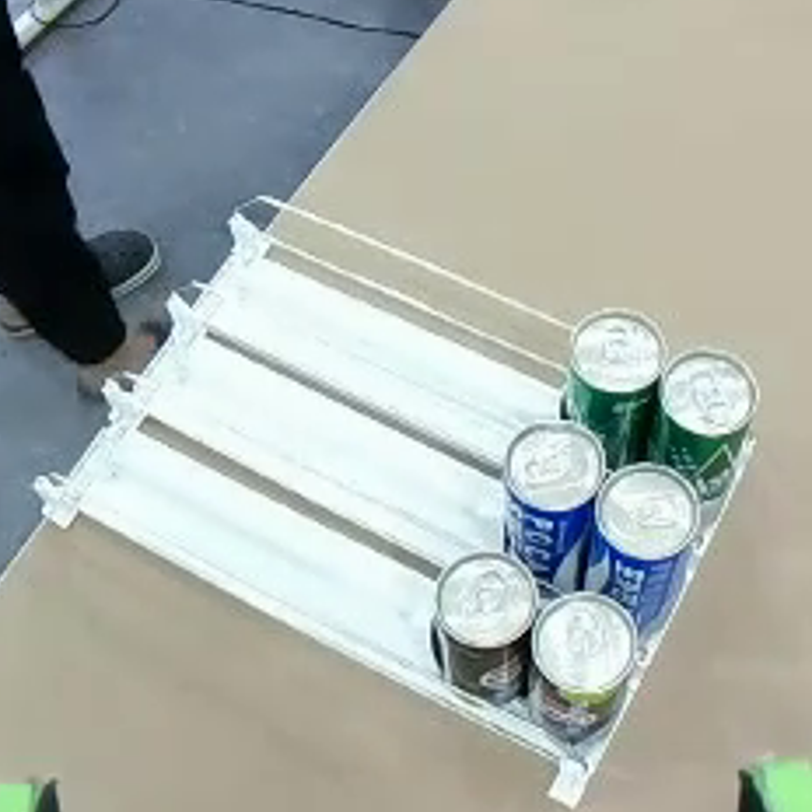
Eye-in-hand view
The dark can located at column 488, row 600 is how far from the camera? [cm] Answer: 61.4 cm
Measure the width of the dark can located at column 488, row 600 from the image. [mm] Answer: 46 mm
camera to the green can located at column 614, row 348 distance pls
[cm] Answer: 65.8 cm
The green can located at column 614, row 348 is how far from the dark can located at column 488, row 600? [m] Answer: 0.150 m
